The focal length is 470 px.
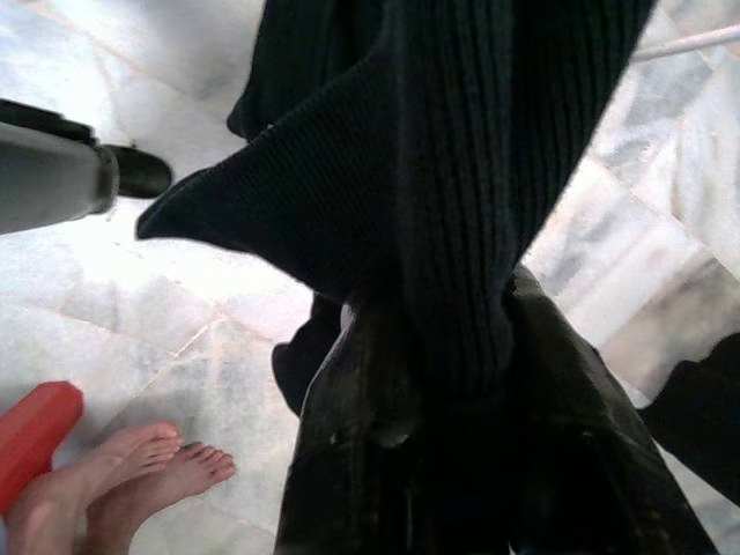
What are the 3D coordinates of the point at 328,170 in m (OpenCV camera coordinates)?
(-0.008, -0.019, 0.089)

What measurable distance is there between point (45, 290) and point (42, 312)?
0.04 m

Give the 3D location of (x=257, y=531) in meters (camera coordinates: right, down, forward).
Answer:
(-0.207, 0.486, 0.869)

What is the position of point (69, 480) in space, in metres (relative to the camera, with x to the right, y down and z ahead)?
(-0.400, 0.281, 0.625)

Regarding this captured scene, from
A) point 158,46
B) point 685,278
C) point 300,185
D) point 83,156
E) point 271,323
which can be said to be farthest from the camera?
point 685,278

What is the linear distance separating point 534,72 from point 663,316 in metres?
1.08

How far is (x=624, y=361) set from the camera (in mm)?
962

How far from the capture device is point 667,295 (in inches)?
37.57

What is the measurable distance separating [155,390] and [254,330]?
0.19 m

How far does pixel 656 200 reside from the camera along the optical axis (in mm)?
908

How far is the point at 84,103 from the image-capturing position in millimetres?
657

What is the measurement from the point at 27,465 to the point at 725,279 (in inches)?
50.60

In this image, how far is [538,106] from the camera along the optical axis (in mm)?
61

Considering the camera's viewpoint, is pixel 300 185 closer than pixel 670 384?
Yes

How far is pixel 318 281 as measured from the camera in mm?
99

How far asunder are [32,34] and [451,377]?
2.638 ft

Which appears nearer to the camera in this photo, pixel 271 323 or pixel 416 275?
pixel 416 275

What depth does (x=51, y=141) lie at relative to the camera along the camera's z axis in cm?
31.1

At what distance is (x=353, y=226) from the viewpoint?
9.3 cm

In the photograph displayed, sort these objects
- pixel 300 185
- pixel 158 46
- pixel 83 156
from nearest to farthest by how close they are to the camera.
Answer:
1. pixel 300 185
2. pixel 83 156
3. pixel 158 46

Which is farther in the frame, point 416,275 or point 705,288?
point 705,288

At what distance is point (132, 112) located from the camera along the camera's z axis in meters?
0.67

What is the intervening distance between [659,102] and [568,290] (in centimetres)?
38.9
